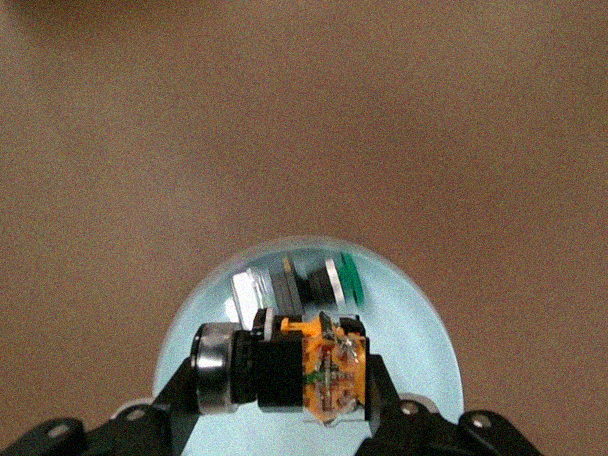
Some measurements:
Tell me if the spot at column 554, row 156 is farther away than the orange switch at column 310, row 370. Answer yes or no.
yes

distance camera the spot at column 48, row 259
25.7 cm

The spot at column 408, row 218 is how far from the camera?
26.8 cm

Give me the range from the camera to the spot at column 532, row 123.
29.3 cm

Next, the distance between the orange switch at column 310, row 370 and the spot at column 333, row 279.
9.6 cm

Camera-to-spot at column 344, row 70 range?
30.6 cm

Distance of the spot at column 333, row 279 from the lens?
22.7 cm

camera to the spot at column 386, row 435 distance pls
9.4 cm

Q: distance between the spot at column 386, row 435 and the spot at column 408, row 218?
19.2 cm

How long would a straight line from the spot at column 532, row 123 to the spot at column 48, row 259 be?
38.0 cm

